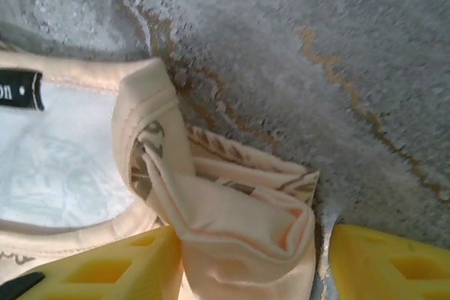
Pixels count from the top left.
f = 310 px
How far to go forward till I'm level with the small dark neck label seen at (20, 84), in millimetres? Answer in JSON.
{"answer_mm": 45}

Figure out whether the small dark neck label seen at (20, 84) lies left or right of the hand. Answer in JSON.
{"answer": "left"}

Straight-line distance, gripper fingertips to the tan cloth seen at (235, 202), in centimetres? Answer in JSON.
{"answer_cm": 1.7}

